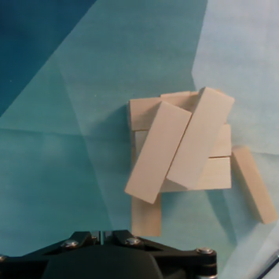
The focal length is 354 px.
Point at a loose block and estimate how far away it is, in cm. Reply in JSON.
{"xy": [254, 183], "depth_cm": 33.5}
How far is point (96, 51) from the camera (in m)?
0.35
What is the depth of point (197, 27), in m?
0.35
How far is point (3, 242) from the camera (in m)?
0.36
